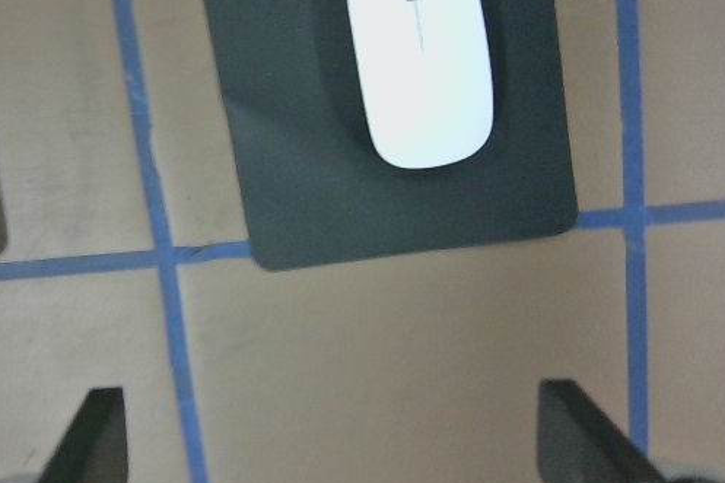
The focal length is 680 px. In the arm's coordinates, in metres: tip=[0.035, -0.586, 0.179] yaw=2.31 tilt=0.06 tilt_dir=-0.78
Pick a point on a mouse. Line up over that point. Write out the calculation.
Mouse: at (422, 45)
Where the gripper would land: (326, 231)
Offset right in the image ≈ 0.043 m
Offset up in the image ≈ 0.089 m
Image right, in the arm's axes = (cos(yaw), sin(yaw)) = (cos(2.31), sin(2.31)) = (-0.674, 0.739)
Image up, in the arm's axes = (-sin(yaw), cos(yaw)) = (-0.739, -0.674)
Move = offset right * image right + offset up * image up = 0.043 * (-0.674, 0.739) + 0.089 * (-0.739, -0.674) = (-0.095, -0.028) m
New position = tip + move = (0.035, -0.586) + (-0.095, -0.028) = (-0.060, -0.614) m
Length of the move = sqrt((-0.095)^2 + (-0.028)^2) = 0.099 m
Lined up already (within 0.02 m)? 0.099 >= 0.02, so no
